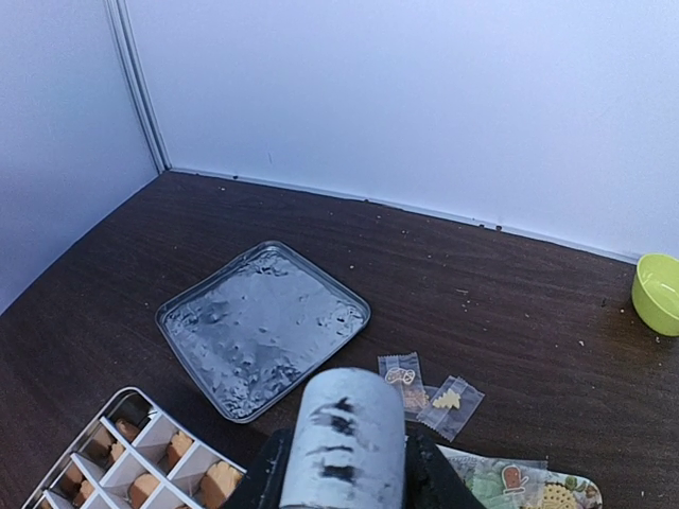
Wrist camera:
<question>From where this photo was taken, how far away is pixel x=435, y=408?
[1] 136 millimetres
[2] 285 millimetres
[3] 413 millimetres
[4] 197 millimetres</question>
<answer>2</answer>
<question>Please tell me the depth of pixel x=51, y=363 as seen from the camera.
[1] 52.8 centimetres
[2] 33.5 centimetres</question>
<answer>2</answer>
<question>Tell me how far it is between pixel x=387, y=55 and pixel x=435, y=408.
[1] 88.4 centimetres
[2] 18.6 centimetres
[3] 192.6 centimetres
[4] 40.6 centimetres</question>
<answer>4</answer>
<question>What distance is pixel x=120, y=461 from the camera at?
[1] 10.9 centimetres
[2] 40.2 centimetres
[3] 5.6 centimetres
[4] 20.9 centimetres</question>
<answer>4</answer>
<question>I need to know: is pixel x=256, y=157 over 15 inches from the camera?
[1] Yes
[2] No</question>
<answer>1</answer>
